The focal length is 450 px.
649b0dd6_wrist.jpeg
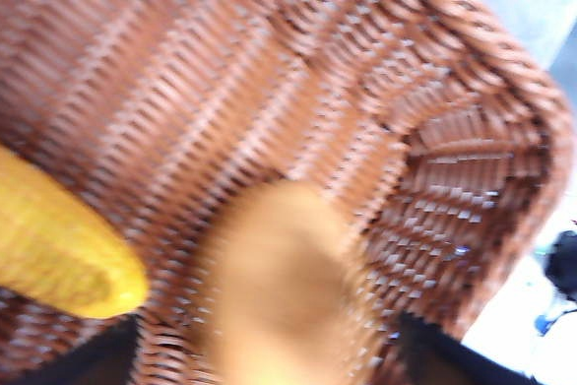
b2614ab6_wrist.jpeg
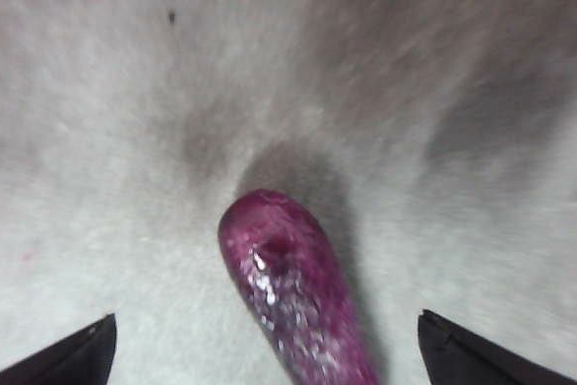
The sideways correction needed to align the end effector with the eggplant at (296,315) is 1.0 centimetres right.
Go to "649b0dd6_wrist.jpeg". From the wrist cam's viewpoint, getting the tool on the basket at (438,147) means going up.
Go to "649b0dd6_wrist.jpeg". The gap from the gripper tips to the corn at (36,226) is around 9.2 centimetres.
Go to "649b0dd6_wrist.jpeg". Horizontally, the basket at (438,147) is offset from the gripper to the right.
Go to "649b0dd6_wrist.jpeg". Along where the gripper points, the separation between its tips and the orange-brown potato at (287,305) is 5.9 centimetres.
